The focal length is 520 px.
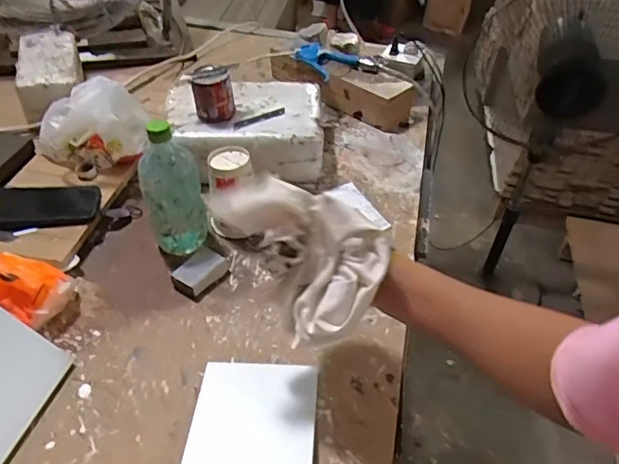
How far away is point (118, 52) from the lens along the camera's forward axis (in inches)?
49.72

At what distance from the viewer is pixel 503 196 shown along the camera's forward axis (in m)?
1.96

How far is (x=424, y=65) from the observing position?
118.6cm

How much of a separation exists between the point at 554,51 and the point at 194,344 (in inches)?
35.43

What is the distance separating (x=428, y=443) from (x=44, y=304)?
1076mm

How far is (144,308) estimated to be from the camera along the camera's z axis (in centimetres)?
72.1

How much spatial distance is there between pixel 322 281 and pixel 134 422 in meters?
0.28

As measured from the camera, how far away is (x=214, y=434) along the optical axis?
0.57 meters

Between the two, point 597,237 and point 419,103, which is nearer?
point 419,103

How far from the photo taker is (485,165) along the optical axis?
218.1cm

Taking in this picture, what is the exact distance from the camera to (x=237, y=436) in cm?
56.9

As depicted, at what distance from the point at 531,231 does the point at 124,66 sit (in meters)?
1.43

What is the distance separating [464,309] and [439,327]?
0.03 metres

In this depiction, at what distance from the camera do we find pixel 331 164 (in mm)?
937

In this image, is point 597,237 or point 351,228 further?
point 597,237

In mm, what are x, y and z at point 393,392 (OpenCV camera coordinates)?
(100, 191, 623)

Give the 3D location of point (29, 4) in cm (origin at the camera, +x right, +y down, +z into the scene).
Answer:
(-59.0, -47.9, 110.5)

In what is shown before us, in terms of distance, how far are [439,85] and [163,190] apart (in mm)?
711

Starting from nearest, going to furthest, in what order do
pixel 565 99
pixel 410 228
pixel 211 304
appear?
pixel 211 304, pixel 410 228, pixel 565 99

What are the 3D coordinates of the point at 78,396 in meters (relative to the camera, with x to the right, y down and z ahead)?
(-0.275, 0.196, 0.625)

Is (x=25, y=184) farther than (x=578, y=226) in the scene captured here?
No

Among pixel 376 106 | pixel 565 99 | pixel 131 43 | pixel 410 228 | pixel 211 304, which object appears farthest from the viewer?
pixel 131 43

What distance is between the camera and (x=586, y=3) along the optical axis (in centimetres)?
109.5
